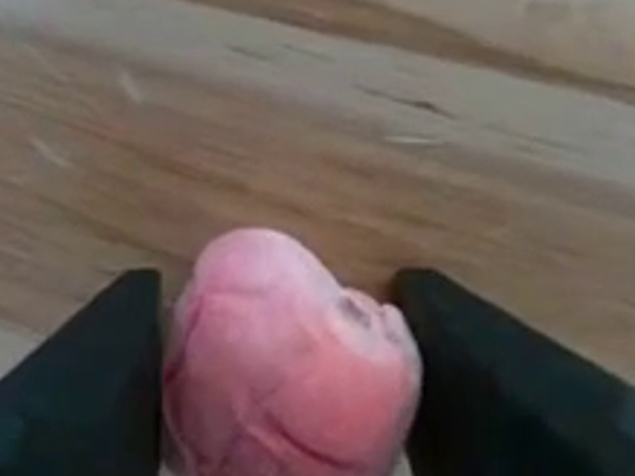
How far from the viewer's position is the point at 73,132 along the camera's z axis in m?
0.100

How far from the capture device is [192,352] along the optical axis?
0.094m

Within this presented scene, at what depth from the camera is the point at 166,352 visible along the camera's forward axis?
3.79 inches

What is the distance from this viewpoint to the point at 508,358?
0.277ft

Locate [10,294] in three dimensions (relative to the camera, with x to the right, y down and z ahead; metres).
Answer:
(-0.036, 0.007, 0.106)

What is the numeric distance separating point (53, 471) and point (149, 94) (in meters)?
0.049

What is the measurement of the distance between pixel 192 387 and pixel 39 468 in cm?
3.2

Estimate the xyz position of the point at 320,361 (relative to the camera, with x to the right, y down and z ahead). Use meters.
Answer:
(0.000, 0.011, 0.091)

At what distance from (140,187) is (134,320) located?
19 mm

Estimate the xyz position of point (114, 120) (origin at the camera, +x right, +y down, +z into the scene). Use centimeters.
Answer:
(-2.2, -1.3, 10.0)

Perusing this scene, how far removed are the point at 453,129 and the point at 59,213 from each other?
4.4 centimetres

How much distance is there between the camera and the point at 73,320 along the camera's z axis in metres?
0.088

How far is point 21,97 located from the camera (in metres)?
0.099

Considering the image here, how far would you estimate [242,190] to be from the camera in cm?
10.3

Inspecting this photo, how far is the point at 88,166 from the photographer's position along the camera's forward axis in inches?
3.99

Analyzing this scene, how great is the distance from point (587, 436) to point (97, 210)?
2.23 inches

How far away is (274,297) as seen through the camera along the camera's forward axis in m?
0.093
